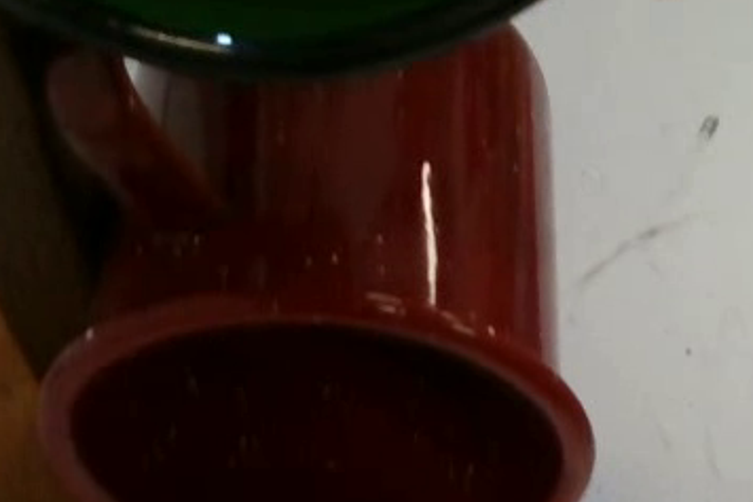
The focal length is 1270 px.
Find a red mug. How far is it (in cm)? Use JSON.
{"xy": [311, 390], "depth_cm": 29.0}
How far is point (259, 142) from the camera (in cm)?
22.1
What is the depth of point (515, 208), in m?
0.23
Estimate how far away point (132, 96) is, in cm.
19.5
